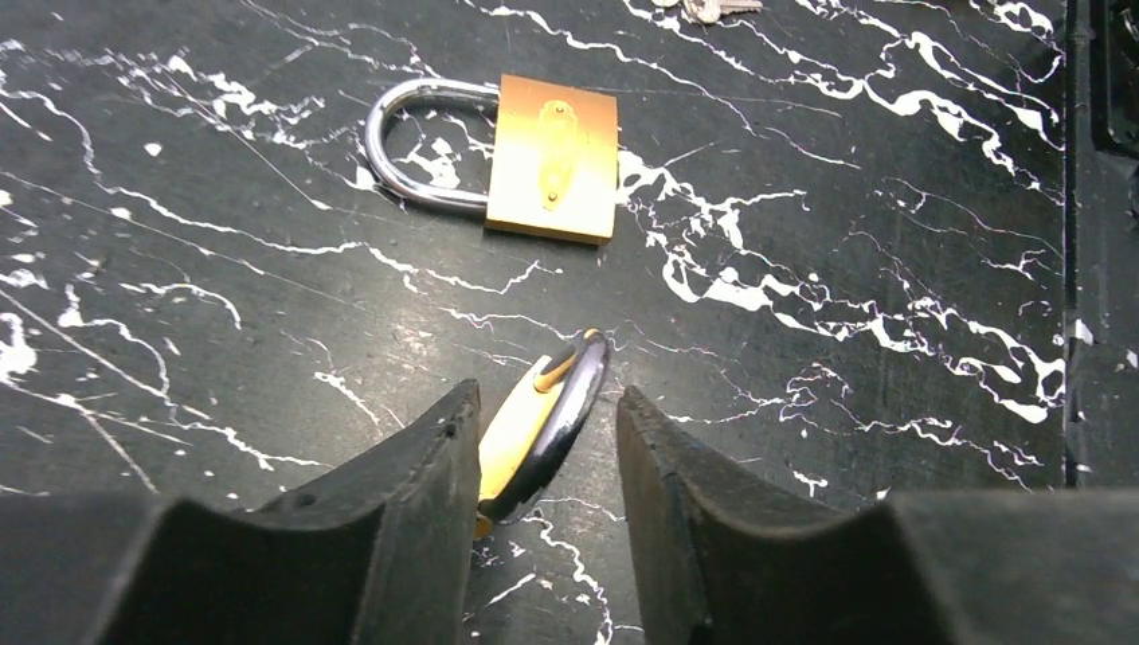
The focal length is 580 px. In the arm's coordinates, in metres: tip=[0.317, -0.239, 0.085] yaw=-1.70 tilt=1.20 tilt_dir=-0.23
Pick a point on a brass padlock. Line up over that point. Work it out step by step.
Brass padlock: pixel (551, 198)
Going straight down, the gripper lands at: (549, 397)
Offset right in the picture: about 0.012 m
Offset up in the picture: about 0.087 m
Picture right, in the arm's axes = (cos(yaw), sin(yaw)) = (cos(-1.70), sin(-1.70)) = (-0.129, -0.992)
Picture up, in the arm's axes = (-sin(yaw), cos(yaw)) = (0.992, -0.129)
Move = offset right * picture right + offset up * picture up = 0.012 * (-0.129, -0.992) + 0.087 * (0.992, -0.129) = (0.085, -0.023) m
Target = tip + move = (0.317, -0.239) + (0.085, -0.023) = (0.402, -0.262) m
Distance to move = sqrt(0.085^2 + (-0.023)^2) = 0.088 m
Already lined up (within 0.02 m)? 0.088 >= 0.02, so no
